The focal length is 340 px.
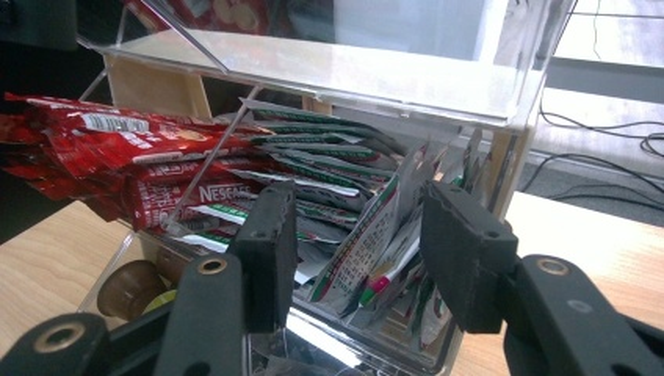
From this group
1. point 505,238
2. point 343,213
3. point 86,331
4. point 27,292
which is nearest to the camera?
point 86,331

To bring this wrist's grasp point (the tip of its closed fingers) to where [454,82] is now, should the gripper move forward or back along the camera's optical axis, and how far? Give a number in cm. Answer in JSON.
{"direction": "forward", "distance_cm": 4.3}

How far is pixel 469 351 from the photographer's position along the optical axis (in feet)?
1.004

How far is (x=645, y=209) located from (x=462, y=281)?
1788 millimetres

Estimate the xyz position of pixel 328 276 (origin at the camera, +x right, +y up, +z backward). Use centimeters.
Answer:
(-0.1, -3.5, -13.2)

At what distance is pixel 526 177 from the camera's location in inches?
60.85

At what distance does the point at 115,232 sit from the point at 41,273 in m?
0.086

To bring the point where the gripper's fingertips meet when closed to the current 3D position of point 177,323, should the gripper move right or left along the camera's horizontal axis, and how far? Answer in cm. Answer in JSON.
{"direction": "left", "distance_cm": 3.2}

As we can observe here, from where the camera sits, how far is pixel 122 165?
14.2cm

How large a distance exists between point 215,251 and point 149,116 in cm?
12.3

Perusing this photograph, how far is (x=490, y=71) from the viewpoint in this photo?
16.5 cm

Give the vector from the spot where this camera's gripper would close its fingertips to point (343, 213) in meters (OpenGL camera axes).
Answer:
(-0.003, -0.005, -0.044)

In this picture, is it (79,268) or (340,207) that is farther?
(79,268)

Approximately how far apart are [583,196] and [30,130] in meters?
1.764

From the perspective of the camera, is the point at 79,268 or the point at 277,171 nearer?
the point at 277,171

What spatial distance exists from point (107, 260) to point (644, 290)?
0.596m

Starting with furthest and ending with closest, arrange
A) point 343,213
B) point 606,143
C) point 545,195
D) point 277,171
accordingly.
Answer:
point 606,143
point 545,195
point 277,171
point 343,213

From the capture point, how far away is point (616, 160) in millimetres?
1609

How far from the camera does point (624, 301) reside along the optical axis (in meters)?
0.334

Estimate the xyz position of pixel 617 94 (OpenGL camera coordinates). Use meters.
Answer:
(1.266, 0.410, -1.493)

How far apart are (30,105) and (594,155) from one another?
2.059m

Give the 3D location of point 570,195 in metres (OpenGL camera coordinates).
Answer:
(1.026, -0.032, -1.448)

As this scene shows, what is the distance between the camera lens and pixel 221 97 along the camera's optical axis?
1.015 ft

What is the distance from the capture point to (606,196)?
4.698 feet

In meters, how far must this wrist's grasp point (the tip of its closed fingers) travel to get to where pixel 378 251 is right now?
0.033

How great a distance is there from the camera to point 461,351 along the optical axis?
0.306 metres
